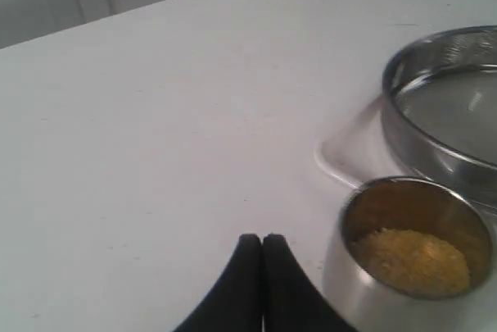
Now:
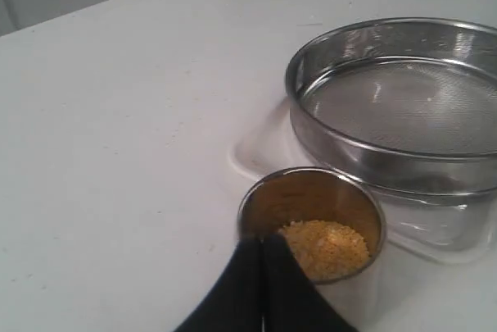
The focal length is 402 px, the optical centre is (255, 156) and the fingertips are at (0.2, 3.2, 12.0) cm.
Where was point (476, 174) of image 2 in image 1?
out of view
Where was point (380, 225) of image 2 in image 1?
[491, 250]
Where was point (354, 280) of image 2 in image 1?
[460, 302]
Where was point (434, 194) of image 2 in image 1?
out of view
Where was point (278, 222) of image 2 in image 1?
[369, 227]
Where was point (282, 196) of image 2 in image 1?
[379, 203]
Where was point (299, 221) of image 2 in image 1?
[391, 229]
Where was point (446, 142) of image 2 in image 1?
out of view
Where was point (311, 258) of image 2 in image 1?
[405, 268]
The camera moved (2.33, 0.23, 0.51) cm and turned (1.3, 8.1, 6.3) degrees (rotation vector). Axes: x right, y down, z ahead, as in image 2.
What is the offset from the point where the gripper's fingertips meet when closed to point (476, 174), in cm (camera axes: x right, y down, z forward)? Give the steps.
Same point in image 1: out of view, so can't triangulate
Estimated depth ~ 25.3 cm
Right of the camera ~ 13.7 cm
Down from the camera ~ 1.1 cm
Offset = (right, down, depth) - fingertips = (13.7, 1.1, 25.3) - (0.2, 3.2, 12.0) = (13.5, -2.1, 13.3) cm
Between the fingers? no
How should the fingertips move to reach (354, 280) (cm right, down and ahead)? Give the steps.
Same point in image 1: (460, 302)
Lens distortion: small
With the camera's turn undone = (460, 302) rotated by (-1.3, -8.1, -6.3) degrees = (408, 284)
Shift in x = 408 - 354 = 54 px
Pixels from centre = 408 - 255 = 153 px
Depth = (focal length * move right - pixels from centre * move ahead) / shift = (402 * 2.33 - 153 * 0.51) / 54 = (936.66 - 78.03) / 54 = 858.63 / 54 = 15.9 cm
Right of the camera = (x - centre x) * depth / focal length = (354 - 255) * 15.9 / 402 = 3.9 cm
Down from the camera = (y - centre y) * depth / focal length = (280 - 156) * 15.9 / 402 = 4.9 cm
Offset = (right, down, depth) - fingertips = (3.9, 4.9, 15.9) - (0.2, 3.2, 12.0) = (3.7, 1.7, 3.9) cm
Between the fingers? no
